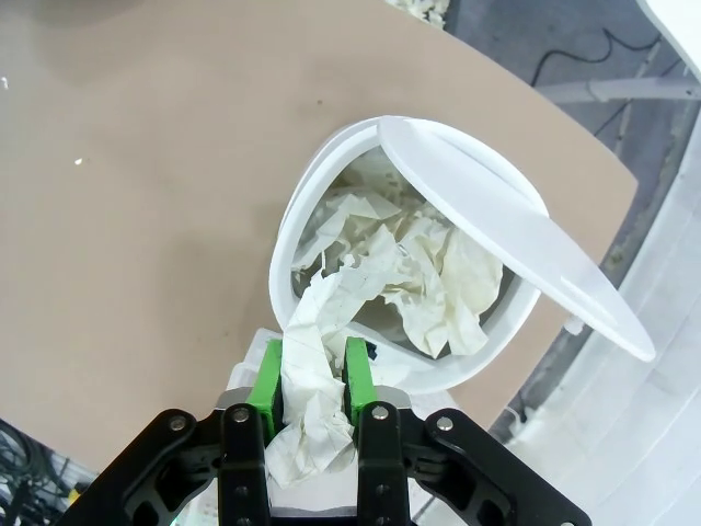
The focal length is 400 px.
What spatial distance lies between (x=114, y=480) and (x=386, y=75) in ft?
0.955

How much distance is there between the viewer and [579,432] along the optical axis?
1231mm

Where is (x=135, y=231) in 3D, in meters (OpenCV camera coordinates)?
(-0.179, -0.034, 0.299)

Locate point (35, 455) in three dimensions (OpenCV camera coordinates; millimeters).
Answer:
(-616, 358, 543)

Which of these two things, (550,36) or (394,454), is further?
(550,36)

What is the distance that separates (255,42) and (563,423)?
1.592 meters

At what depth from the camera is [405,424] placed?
0.341 feet

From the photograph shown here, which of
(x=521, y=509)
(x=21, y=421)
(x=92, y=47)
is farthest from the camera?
(x=21, y=421)

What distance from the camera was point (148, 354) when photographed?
34.2 cm

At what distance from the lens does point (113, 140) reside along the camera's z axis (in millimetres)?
270

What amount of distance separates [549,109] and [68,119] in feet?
1.329

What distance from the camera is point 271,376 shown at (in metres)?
0.124

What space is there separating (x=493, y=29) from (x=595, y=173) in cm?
98.5

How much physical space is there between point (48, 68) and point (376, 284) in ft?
1.081

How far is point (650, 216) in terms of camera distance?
125.3cm

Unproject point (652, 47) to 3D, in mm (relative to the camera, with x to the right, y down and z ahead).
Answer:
(1167, -869, 1036)

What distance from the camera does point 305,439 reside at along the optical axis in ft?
0.376

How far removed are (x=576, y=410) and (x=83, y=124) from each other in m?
1.636

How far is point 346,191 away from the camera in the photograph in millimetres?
205

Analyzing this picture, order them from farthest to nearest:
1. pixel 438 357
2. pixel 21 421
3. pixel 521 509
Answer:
pixel 21 421 → pixel 438 357 → pixel 521 509

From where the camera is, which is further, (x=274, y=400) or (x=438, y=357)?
(x=438, y=357)

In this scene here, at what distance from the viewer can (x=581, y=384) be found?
1336mm

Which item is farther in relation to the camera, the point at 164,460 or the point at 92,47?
the point at 92,47
